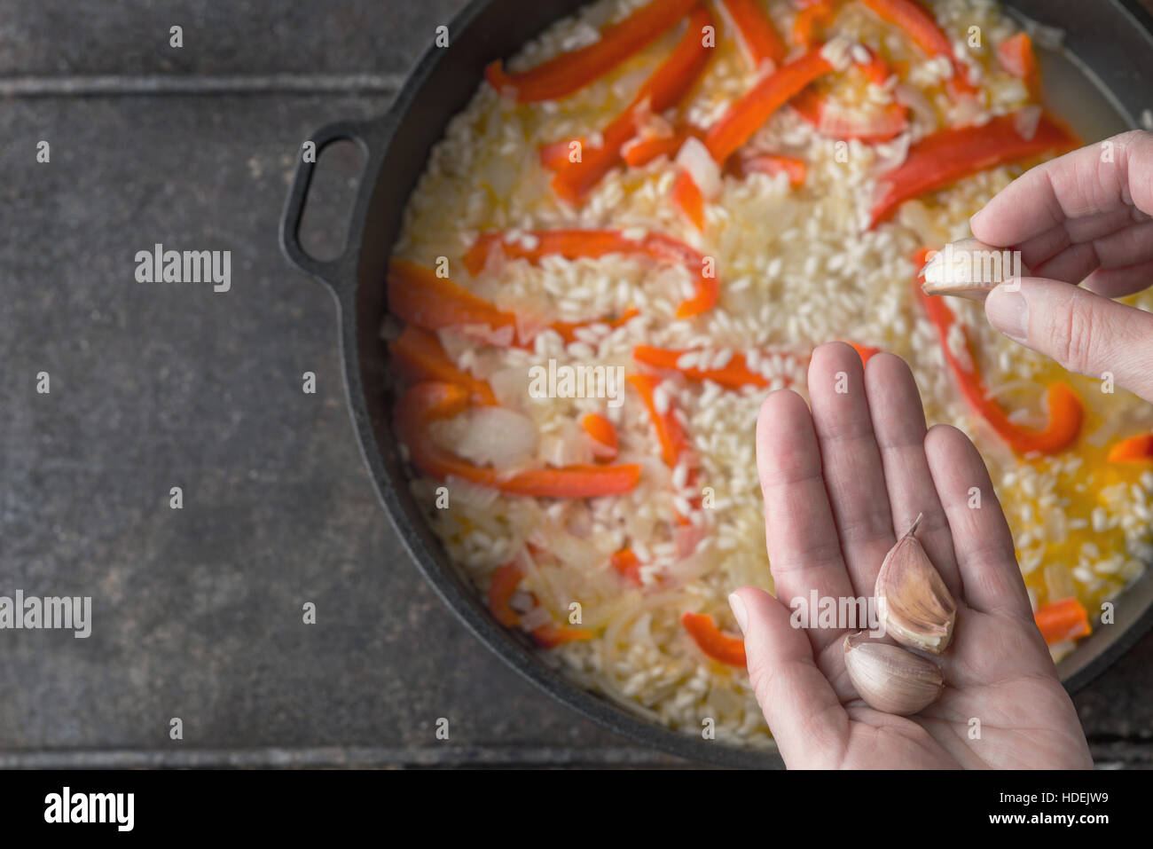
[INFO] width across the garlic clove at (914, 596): 0.03 m
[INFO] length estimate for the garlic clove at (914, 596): 0.04 m
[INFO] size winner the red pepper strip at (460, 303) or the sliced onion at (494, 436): the red pepper strip
